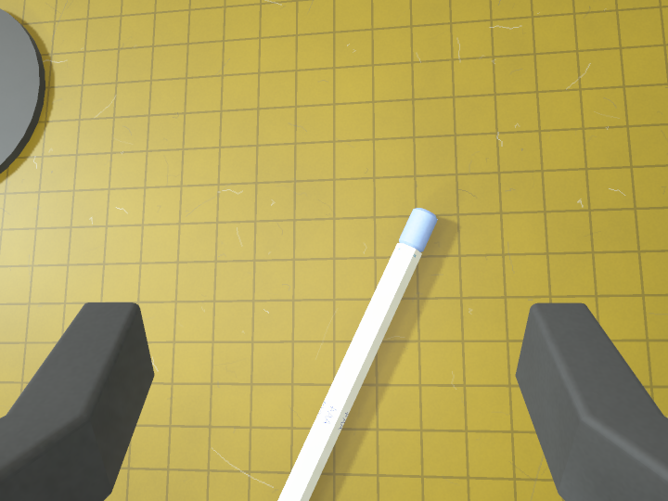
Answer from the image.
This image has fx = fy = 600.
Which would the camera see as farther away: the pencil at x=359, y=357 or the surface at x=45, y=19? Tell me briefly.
The surface at x=45, y=19, by depth.
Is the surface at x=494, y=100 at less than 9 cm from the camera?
no
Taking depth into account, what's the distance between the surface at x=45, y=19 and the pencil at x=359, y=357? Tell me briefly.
It's about 19 cm.
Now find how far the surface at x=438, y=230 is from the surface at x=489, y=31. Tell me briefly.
The distance is about 8 cm.
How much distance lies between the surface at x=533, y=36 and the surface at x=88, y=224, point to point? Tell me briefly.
About 18 cm apart.
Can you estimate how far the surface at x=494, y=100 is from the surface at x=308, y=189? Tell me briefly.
My estimate is 7 cm.
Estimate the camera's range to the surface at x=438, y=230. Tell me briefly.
Maybe 21 cm.
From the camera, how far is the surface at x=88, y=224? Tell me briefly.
Roughly 23 cm from the viewpoint.
